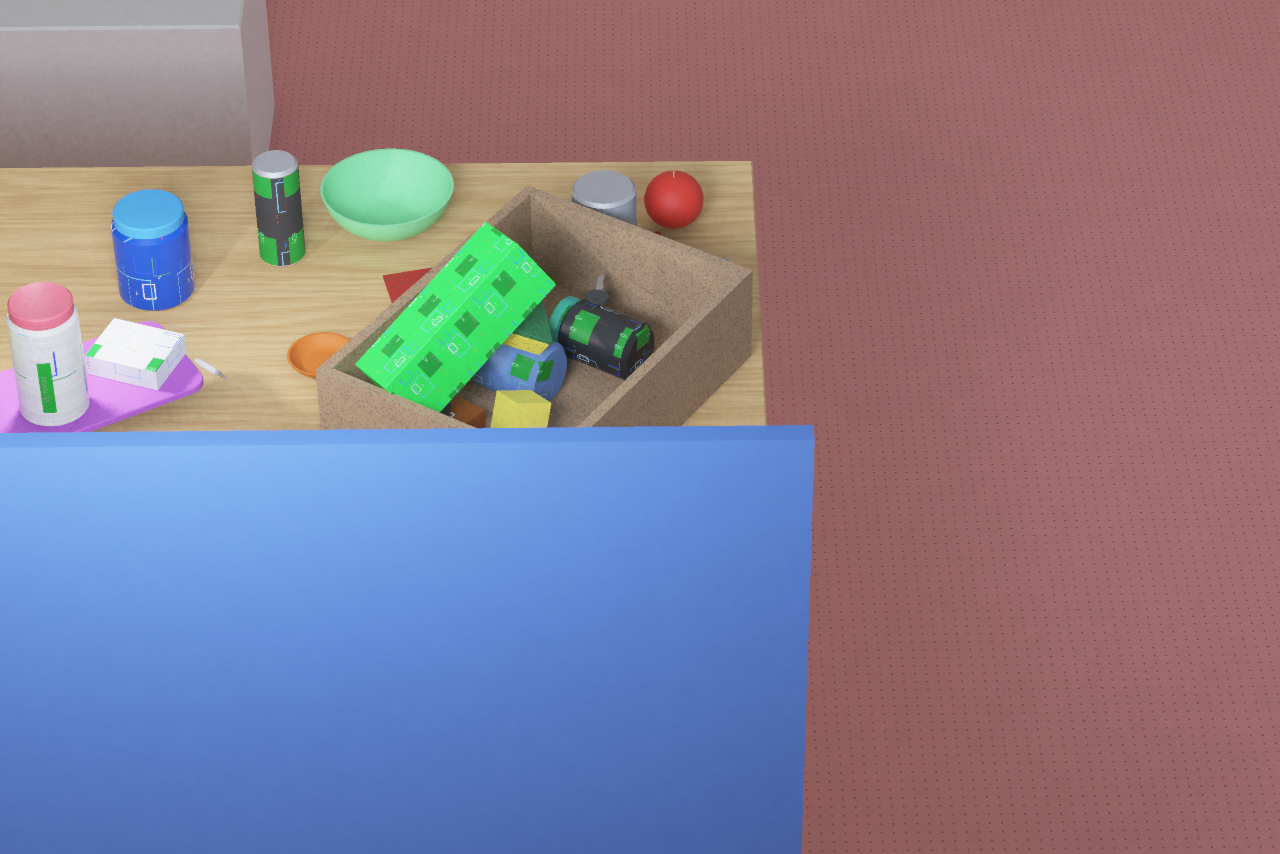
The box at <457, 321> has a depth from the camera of 3.78 meters.
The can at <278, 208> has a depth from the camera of 4.09 meters.
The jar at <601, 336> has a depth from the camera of 3.95 meters.
